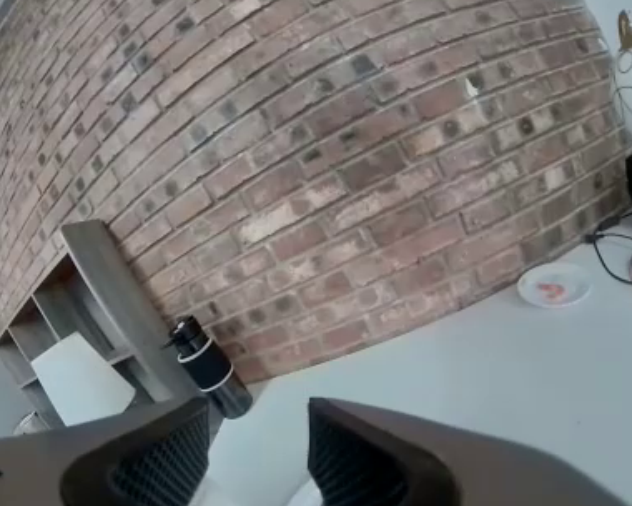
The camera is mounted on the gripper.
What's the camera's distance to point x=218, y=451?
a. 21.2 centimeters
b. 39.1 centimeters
b
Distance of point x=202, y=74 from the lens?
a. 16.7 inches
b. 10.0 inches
a
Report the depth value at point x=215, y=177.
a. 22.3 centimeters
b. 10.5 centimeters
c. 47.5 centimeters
c
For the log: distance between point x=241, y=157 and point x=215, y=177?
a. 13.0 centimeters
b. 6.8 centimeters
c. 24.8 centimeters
b
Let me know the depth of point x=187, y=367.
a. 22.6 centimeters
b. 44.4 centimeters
b
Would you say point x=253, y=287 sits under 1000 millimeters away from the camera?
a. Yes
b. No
a
